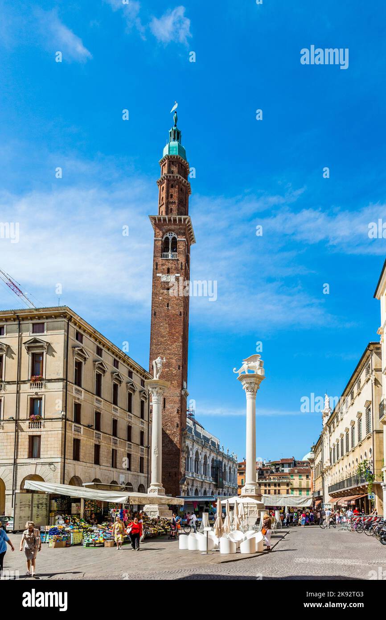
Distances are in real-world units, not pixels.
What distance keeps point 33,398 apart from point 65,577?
26.6 meters

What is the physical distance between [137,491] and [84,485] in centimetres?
2301

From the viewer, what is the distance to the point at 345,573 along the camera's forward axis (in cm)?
1553

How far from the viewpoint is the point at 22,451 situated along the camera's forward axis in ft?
132

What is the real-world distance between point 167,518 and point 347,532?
11.2m

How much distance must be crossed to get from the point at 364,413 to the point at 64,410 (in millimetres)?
22808

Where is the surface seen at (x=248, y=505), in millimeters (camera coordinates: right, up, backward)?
(2912, -10153, -33219)

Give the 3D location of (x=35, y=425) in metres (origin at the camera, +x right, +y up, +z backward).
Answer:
(-9.99, -7.32, -40.56)

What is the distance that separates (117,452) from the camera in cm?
5162

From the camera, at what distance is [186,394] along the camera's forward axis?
252 ft

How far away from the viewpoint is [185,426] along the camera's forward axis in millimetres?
76750

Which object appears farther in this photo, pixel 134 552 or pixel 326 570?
pixel 134 552

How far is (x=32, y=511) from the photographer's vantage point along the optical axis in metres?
34.9

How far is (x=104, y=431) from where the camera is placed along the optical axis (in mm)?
48594

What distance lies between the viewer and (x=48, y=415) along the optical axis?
40.5 m

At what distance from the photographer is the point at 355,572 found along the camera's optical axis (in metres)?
15.7

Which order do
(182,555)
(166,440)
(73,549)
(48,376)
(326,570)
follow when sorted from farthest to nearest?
(166,440) > (48,376) > (73,549) > (182,555) > (326,570)

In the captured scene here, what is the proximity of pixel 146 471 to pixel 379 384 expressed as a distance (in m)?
26.2

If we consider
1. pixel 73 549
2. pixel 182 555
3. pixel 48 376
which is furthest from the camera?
pixel 48 376

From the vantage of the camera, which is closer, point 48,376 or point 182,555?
point 182,555

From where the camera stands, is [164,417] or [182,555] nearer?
[182,555]

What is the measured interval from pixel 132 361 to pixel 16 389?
1716 cm

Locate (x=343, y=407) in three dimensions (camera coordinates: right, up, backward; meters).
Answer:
(15.60, -10.15, -66.19)
